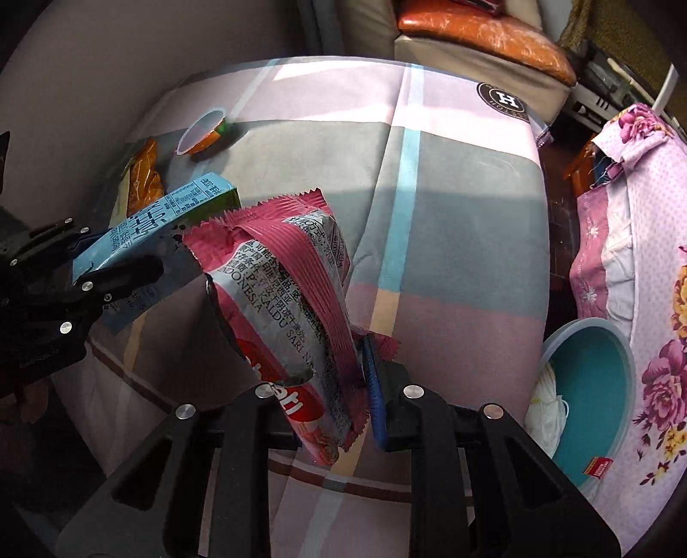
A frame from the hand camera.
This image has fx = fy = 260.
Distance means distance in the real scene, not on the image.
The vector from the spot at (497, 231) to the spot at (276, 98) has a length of 28 cm.
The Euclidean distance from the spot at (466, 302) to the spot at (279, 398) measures 15 cm.
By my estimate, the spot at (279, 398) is 6 cm from the camera.
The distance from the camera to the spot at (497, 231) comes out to 18 cm.
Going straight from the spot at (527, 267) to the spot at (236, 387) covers 24 cm.
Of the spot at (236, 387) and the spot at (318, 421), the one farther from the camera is the spot at (236, 387).
